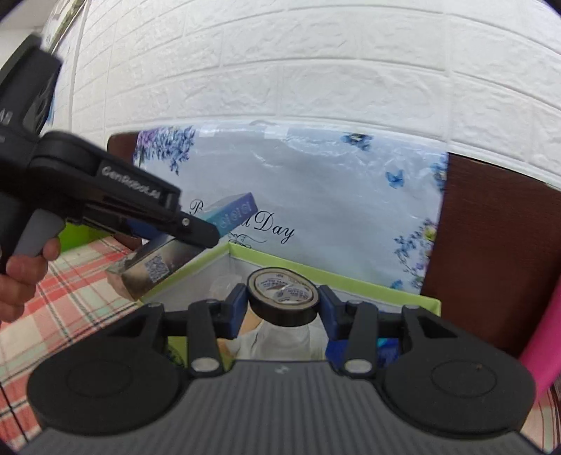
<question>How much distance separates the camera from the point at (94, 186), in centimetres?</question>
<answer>9.4 centimetres</answer>
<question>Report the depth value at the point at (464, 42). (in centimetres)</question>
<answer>17.2 centimetres</answer>
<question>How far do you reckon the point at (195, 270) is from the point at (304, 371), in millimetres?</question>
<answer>268 millimetres</answer>
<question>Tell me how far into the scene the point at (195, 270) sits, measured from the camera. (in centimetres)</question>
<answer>30.0 centimetres</answer>
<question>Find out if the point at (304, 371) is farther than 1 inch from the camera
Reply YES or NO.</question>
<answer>YES</answer>
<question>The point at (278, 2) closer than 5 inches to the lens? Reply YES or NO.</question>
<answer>NO</answer>
